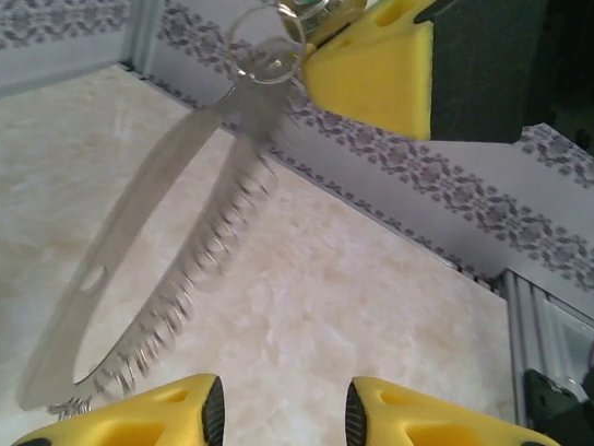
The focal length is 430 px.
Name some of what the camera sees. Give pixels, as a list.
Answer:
- keyring (203, 260)

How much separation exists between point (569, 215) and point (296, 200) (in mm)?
402

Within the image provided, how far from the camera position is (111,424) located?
6.9 cm

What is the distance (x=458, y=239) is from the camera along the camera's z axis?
0.716 m

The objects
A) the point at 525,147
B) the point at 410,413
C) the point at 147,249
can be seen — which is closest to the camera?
the point at 410,413

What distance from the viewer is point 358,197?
2.443ft

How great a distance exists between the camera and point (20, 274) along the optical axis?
13.84 inches

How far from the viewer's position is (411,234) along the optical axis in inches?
29.15

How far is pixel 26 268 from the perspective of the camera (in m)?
0.358

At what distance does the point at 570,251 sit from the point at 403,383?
0.399 metres

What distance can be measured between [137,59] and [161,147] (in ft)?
0.957

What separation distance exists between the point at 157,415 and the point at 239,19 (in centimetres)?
68.6

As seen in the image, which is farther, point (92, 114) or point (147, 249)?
point (92, 114)

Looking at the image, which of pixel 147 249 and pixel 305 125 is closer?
pixel 147 249

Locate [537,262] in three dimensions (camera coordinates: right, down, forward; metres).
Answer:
(0.381, 0.063, 0.687)

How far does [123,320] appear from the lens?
360 millimetres

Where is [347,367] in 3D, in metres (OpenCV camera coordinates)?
(0.050, 0.144, 0.424)

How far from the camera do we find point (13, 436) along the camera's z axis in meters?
0.266
